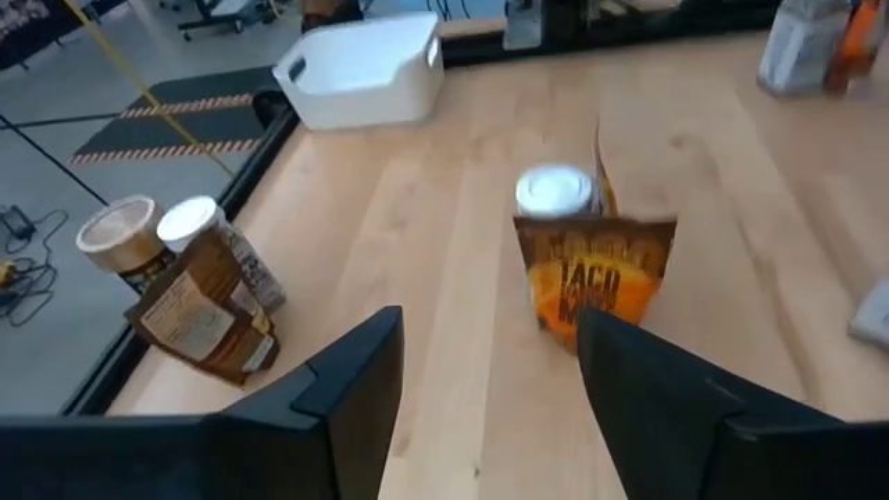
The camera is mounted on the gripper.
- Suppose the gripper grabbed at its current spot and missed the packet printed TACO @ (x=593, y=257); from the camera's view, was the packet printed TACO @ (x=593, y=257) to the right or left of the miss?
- Right
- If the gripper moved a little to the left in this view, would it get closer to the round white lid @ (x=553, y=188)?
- No
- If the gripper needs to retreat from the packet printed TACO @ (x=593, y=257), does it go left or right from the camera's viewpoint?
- Left
